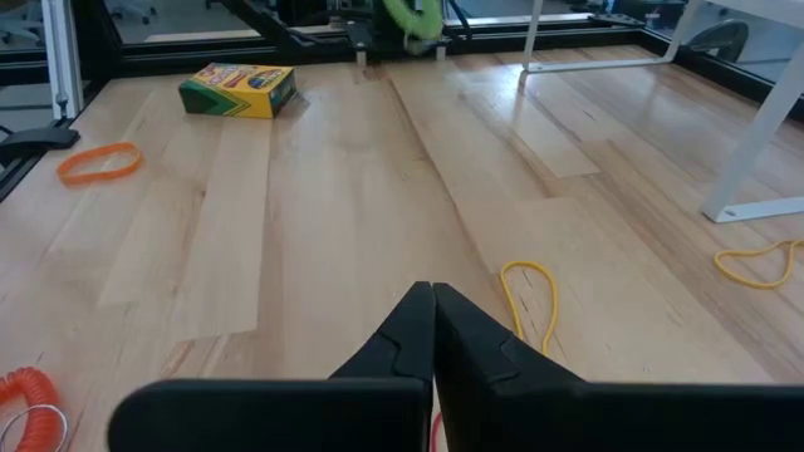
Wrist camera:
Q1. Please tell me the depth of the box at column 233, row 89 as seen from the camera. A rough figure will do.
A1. Approximately 40 cm

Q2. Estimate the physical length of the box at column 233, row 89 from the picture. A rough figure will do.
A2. Approximately 11 cm

